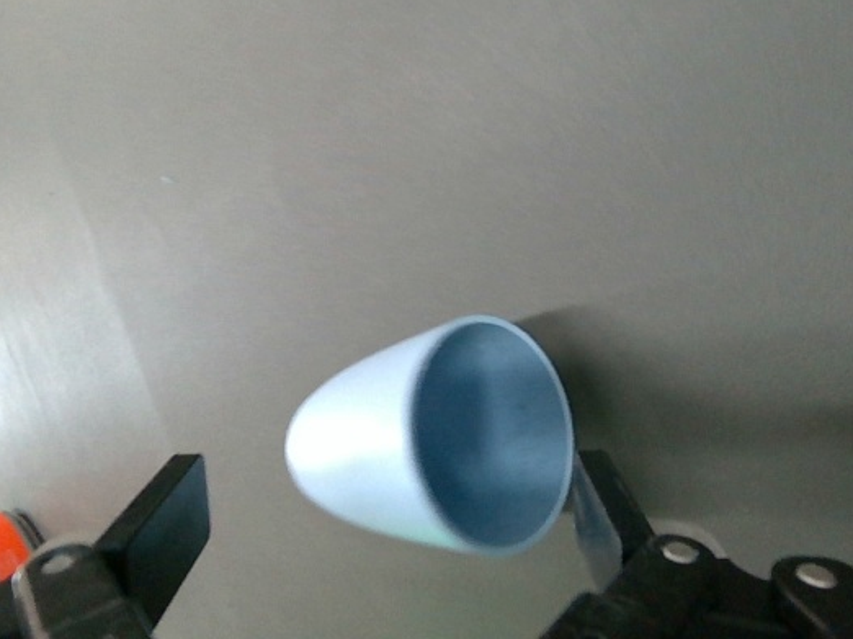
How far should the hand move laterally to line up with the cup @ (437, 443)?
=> Right: 0.5 in.
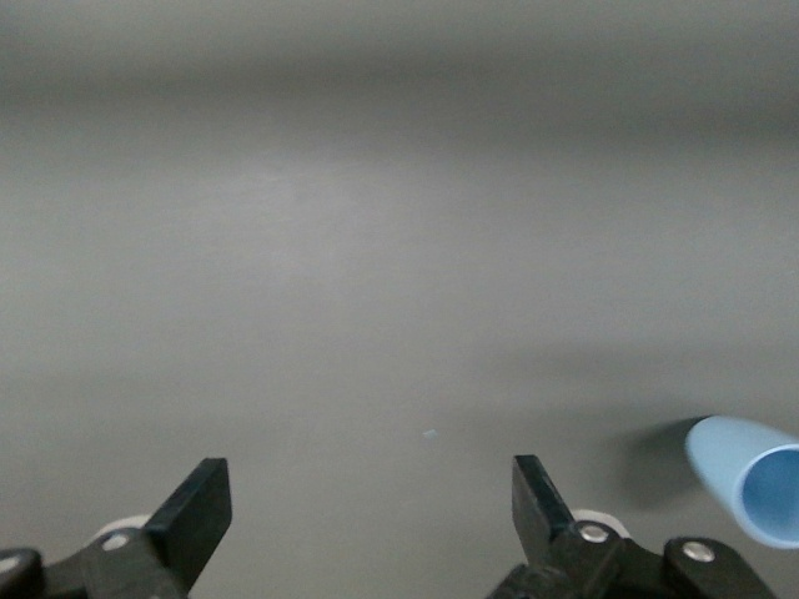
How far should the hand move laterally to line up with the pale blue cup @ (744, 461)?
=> Right: 10.9 in.
